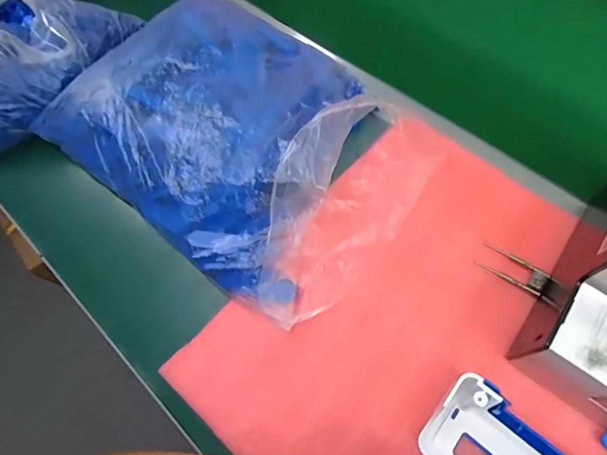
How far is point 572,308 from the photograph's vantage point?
0.848 ft

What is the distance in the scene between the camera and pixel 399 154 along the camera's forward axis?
393 mm

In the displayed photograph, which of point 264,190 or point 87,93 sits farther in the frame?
point 87,93

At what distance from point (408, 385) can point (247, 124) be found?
0.266m

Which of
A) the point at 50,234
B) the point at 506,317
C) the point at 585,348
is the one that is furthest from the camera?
the point at 50,234

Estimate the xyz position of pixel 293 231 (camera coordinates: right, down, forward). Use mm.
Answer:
(-8, 2, 351)

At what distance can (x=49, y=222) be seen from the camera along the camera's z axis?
646 millimetres

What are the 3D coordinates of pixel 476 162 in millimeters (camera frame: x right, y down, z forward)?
(162, -61, 362)

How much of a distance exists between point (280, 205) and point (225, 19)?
25.0 cm

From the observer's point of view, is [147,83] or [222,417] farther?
[147,83]

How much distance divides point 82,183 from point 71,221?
10.3 centimetres

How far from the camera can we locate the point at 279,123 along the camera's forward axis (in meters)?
0.371

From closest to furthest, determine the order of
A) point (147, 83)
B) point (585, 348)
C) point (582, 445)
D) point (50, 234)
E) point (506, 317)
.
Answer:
point (585, 348) → point (582, 445) → point (506, 317) → point (147, 83) → point (50, 234)

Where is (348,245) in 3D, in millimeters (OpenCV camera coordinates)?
(42, 16, 374)

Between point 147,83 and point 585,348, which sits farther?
point 147,83

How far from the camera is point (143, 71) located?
405 millimetres

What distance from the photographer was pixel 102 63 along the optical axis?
44.0 centimetres

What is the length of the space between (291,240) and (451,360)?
0.544 ft

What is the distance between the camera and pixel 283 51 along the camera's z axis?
42.2 cm

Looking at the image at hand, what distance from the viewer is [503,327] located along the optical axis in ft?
1.087

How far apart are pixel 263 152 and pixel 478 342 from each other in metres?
0.244

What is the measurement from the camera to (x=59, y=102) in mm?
430

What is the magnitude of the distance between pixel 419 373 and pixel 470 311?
69mm
